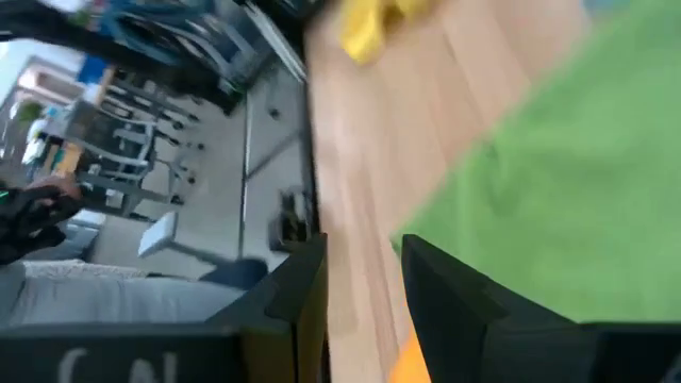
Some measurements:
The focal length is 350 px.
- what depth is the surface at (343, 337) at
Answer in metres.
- Close to 0.363 meters.
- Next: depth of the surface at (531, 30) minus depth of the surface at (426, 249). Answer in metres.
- Estimated 0.226 meters.
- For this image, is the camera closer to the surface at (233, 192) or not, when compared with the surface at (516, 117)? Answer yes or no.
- no
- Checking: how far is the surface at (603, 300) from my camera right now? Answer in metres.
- I'd estimate 0.199 meters.
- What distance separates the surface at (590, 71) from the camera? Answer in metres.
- About 0.265 meters from the camera.
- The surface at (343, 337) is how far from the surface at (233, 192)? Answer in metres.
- About 2.360 meters, straight-line.
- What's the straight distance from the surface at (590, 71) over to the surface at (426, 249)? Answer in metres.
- ~0.268 meters
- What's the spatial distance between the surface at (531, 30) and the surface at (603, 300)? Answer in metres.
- 0.244 meters or so.
